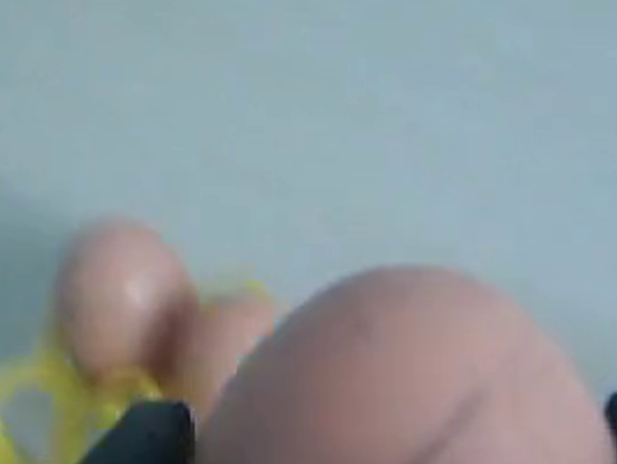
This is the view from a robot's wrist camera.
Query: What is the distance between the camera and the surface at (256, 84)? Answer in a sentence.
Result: I'd estimate 19.8 inches.
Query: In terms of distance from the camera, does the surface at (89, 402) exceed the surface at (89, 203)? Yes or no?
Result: no
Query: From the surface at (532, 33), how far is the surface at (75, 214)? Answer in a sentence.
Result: It comes to 8.5 inches.
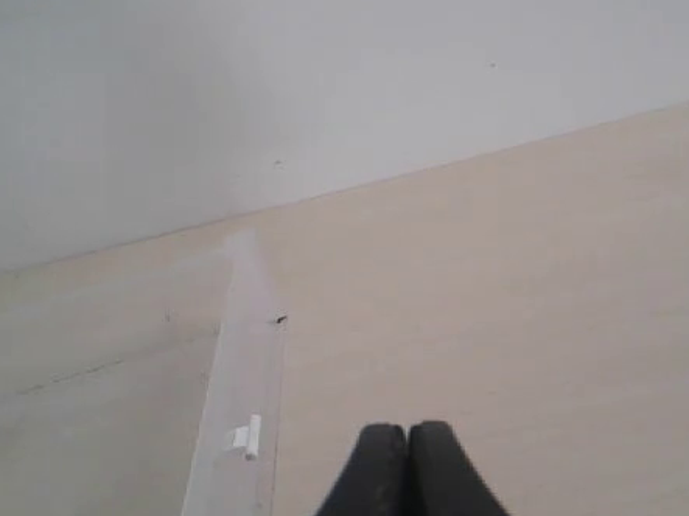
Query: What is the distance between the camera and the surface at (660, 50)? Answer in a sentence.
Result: I'd estimate 24.9 inches.
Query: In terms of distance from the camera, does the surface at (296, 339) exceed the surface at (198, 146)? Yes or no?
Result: no
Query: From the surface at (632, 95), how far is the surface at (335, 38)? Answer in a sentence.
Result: It comes to 10.3 inches.
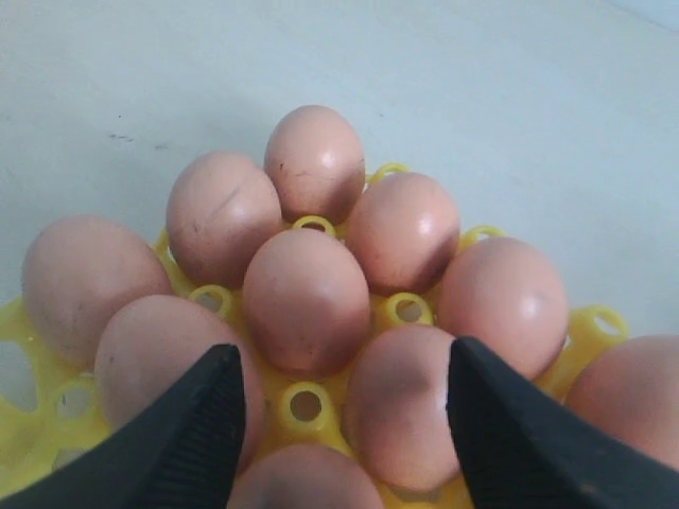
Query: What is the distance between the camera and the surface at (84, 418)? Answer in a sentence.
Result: I'd estimate 5.9 inches.
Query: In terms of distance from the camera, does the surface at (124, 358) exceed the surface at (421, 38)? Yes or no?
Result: no
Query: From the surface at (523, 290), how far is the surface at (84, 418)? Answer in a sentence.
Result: It comes to 5.2 inches.
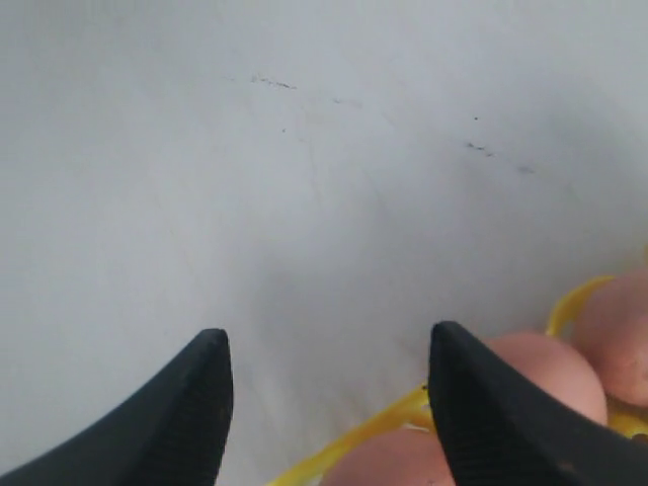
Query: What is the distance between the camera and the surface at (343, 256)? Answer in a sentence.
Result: I'd estimate 9.6 inches.
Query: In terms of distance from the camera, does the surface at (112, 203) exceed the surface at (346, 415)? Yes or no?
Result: yes
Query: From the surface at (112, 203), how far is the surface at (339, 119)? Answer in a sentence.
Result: It comes to 5.1 inches.
